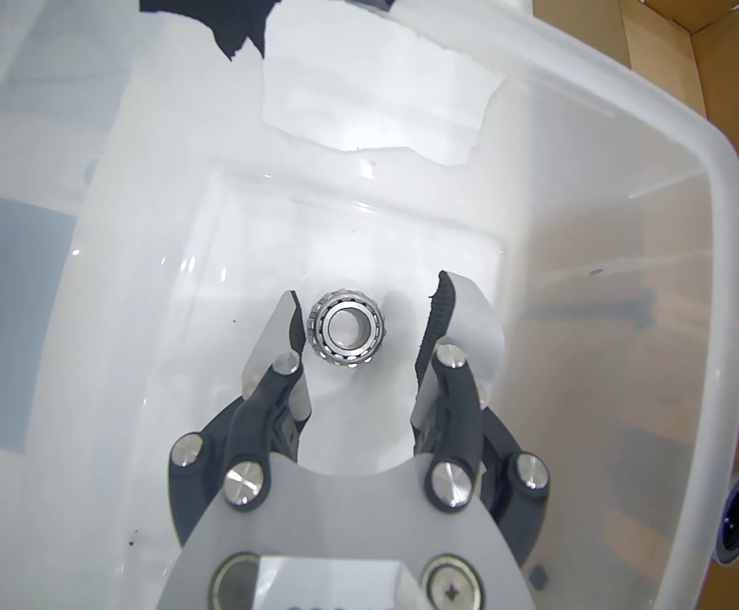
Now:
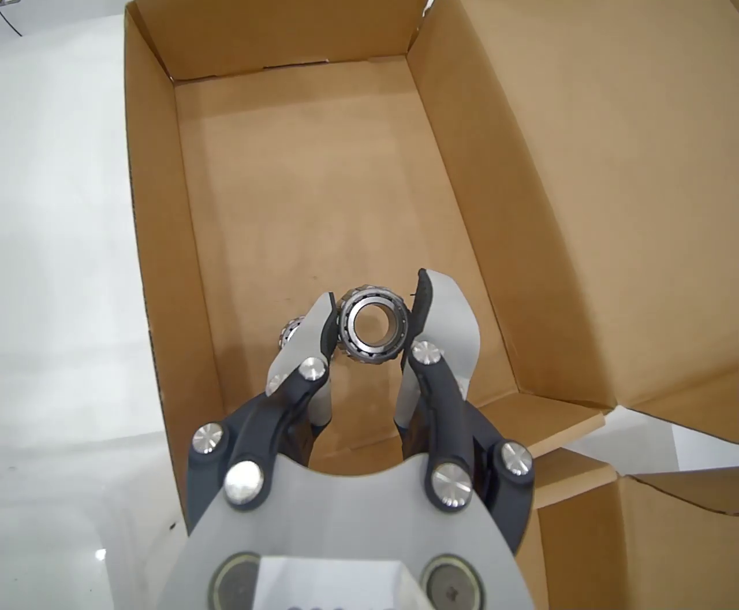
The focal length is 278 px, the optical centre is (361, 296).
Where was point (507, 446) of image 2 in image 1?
on the gripper
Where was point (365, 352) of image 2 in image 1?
moved
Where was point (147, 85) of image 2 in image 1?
out of view
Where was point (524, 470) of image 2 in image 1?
on the gripper
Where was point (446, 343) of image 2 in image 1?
moved
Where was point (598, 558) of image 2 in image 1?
out of view
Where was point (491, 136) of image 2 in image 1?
out of view
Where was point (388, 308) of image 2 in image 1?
moved
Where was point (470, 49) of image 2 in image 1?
out of view
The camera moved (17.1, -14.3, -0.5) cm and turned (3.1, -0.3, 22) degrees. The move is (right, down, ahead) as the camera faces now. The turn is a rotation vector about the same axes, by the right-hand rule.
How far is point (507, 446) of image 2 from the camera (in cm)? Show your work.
In image 1: it moves with the camera, so can't triangulate
Estimated depth ≈ 6.7 cm
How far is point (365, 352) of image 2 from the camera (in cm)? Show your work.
In image 1: it moved, so can't triangulate
Estimated depth ≈ 12.1 cm
